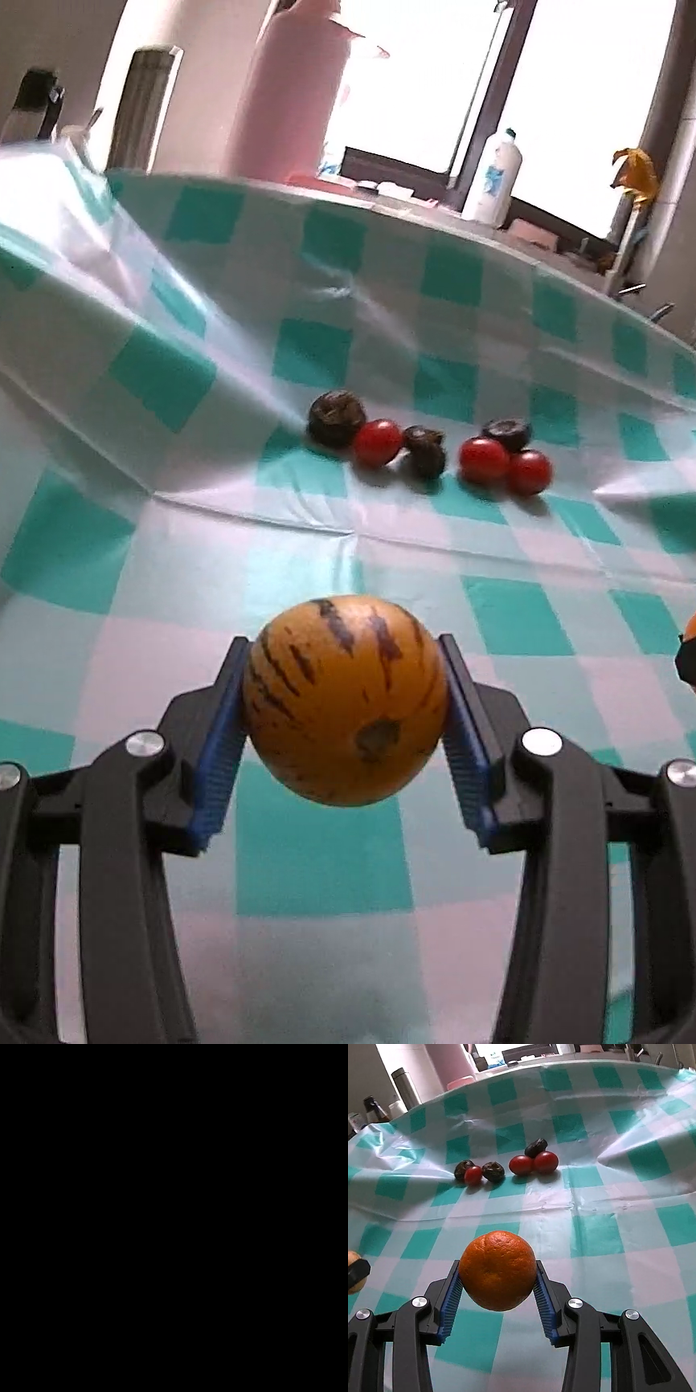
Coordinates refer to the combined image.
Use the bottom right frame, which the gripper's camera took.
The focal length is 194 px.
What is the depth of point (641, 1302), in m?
0.118
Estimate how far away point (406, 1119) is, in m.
0.429
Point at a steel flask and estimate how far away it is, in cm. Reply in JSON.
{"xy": [404, 1087], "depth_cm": 53.4}
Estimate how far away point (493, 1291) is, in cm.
9.0
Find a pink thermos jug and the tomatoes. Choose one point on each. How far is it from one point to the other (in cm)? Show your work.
Pink thermos jug: pixel (449, 1056), depth ≈ 46.1 cm
Tomatoes: pixel (520, 1164), depth ≈ 29.9 cm
Gap across the image ≈ 49.1 cm
Depth gap = 46.1 − 29.9 = 16.2 cm
Straight-line distance = √(gap across the image² + depth gap²) = √(49.1² + 16.2²) = 51.7 cm
